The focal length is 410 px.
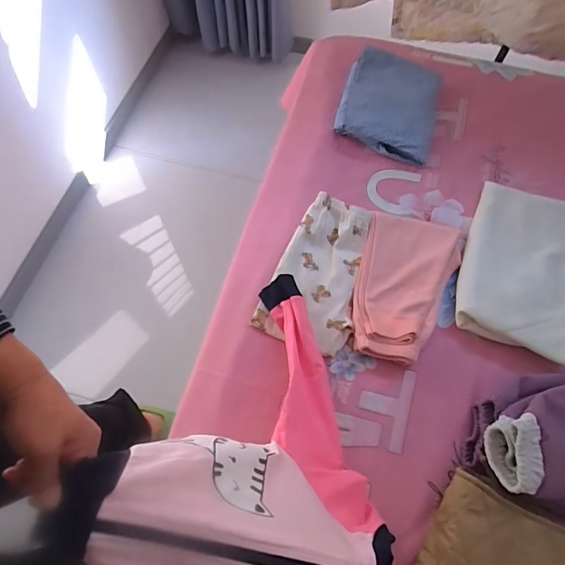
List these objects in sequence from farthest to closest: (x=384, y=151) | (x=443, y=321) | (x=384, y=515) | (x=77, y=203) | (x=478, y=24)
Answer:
(x=77, y=203), (x=478, y=24), (x=384, y=151), (x=443, y=321), (x=384, y=515)

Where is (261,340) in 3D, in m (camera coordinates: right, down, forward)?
(-0.034, 0.093, 0.664)

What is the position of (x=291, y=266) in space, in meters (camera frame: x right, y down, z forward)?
(0.015, -0.028, 0.706)

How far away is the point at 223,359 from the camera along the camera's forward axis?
65.8 cm

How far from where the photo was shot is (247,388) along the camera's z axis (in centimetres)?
63.7

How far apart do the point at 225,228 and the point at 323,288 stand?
1377mm

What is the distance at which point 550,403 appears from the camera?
1.918 feet

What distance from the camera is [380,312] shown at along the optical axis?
2.197 feet

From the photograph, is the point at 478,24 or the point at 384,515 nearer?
the point at 384,515

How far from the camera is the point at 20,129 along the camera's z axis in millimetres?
1106

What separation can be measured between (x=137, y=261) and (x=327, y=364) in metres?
1.344

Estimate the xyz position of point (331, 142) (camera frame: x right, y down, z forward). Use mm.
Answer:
(99, -281, 831)

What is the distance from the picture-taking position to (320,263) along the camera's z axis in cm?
71.4

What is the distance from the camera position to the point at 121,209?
5.022 ft

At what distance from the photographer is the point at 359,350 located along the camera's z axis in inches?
24.95

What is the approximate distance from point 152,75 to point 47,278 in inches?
30.26

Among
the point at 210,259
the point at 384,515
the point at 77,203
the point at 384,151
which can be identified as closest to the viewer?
the point at 384,515

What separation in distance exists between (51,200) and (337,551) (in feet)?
4.181

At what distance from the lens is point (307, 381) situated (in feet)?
2.002

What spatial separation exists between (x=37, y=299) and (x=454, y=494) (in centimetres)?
137.6

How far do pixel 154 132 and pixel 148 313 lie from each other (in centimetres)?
90.0

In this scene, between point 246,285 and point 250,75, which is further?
point 250,75

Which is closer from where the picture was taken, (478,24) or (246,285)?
(246,285)
